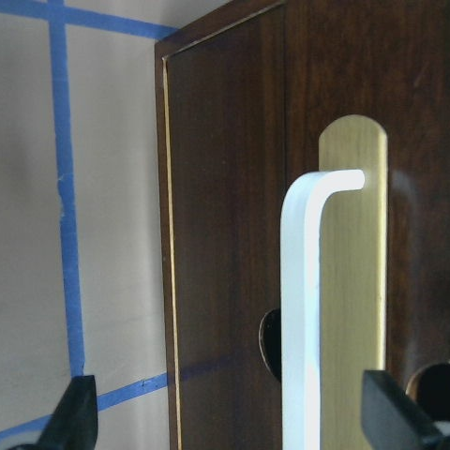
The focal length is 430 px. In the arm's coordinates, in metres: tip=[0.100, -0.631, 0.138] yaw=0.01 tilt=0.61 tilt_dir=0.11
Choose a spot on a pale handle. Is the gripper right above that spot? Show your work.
Pale handle: at (307, 194)
Spot straight below the gripper: (87, 310)
Gap right in the image ≈ 0.020 m
Gap up in the image ≈ 0.069 m
Image right, in the arm's axes = (cos(yaw), sin(yaw)) = (cos(0.01), sin(0.01)) = (1.000, 0.010)
Image up, in the arm's axes = (-sin(yaw), cos(yaw)) = (-0.010, 1.000)
Move = gap right · image right + gap up · image up = 0.020 · (1.000, 0.010) + 0.069 · (-0.010, 1.000) = (0.019, 0.069) m
Target = tip + move = (0.100, -0.631) + (0.019, 0.069) = (0.119, -0.562) m
Distance to move = √(0.019² + 0.069²) = 0.072 m
Lined up (within 0.02 m)? 0.072 ≥ 0.02, so no
